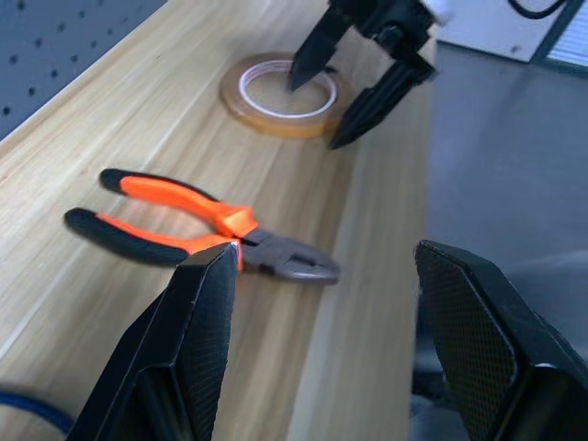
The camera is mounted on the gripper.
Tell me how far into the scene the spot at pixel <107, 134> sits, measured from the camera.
26.7 centimeters.
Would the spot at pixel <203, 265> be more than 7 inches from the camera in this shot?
No.
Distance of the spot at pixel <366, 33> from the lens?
24.1 centimeters.
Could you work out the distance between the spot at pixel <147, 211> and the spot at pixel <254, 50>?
20.5 centimeters.
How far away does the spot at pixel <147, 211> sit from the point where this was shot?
23.0 centimeters.
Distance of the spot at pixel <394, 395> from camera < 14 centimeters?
No.
